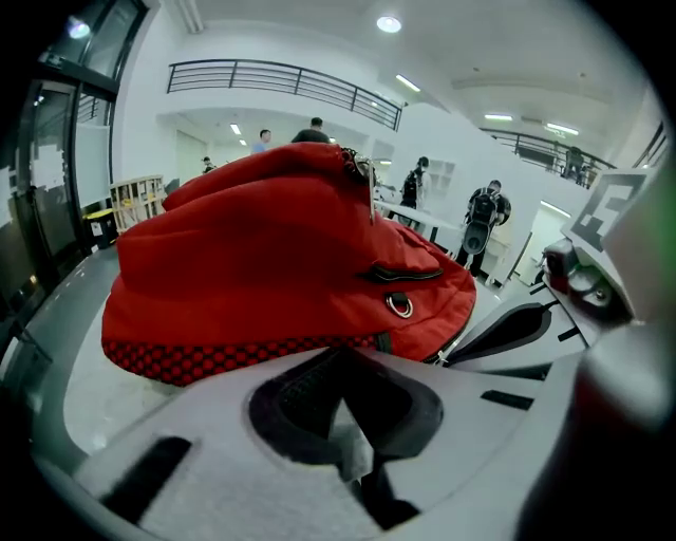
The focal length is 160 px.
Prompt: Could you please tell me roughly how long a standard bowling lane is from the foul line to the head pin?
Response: A standard bowling lane is about 18.3 metres (60 feet) from the foul line to the head pin.

Prompt: How far does pixel [457, 174] sit from the bag at [276, 244]? (Unit: cm)
Response: 380.4

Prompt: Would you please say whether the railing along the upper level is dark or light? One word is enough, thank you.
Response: Dark

Prompt: Find the distance between the bag at [276, 244] and the camera. (Unit: cm)
Response: 6.8

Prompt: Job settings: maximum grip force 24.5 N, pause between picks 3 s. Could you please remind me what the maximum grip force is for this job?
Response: The maximum grip force for this job is 24.5 N.

Prompt: Say the depth of pixel [345, 291]. (Unit: cm)
Response: 10.7

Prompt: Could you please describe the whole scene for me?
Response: A large fabric bag with a zipped pocket and a metal ring rests on a pale surface just in front of the gripper. Behind it is a bright room with white walls, ceiling lights and a railing along an upper level. Several people are in the background, and there are glass doors on the left.

Prompt: How far away from the viewer does pixel [352, 240] sit? (Unit: cm)
Response: 8.8

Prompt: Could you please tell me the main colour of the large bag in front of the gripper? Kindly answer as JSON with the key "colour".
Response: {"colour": "red"}

